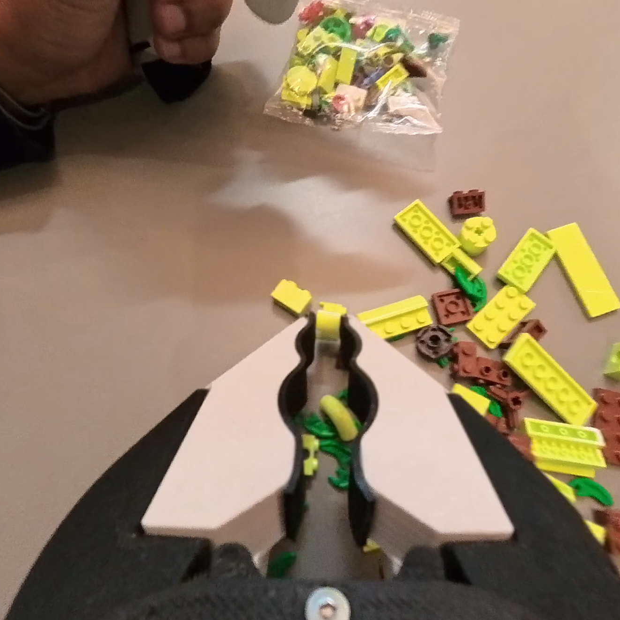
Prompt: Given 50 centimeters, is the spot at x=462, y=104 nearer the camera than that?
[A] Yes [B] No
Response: A

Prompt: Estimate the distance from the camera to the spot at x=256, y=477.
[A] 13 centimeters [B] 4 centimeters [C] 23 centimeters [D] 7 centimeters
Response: D

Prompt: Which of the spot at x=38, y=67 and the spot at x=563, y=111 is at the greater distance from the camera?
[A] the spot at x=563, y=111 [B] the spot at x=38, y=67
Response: A

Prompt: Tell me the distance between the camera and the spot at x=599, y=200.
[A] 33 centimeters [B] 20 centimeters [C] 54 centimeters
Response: B

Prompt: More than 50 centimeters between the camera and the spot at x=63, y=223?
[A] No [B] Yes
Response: A

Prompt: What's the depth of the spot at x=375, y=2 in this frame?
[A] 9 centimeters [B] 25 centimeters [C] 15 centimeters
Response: B

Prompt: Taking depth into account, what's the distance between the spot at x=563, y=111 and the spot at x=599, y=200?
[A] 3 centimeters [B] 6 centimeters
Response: B

